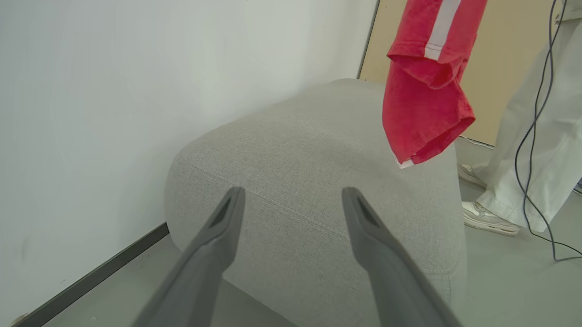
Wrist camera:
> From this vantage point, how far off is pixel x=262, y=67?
74.6 cm.
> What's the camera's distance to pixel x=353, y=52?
142.0 cm.
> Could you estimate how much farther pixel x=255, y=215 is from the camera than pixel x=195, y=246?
30.0 cm.
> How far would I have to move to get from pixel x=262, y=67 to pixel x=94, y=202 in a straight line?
54.5 cm.
